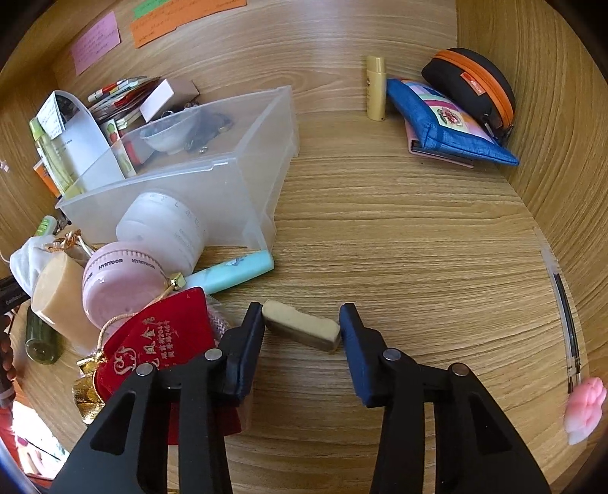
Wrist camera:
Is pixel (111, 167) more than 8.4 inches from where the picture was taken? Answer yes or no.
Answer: yes
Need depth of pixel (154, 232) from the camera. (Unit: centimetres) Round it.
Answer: It's about 12 centimetres away.
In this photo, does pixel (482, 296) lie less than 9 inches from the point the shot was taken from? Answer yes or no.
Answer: yes
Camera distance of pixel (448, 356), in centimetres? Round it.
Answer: Its depth is about 10 centimetres.
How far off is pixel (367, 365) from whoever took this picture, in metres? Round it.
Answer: Pixel (367, 365) sits about 0.07 metres away.
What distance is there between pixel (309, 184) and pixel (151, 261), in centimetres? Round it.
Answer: 15 centimetres or so.
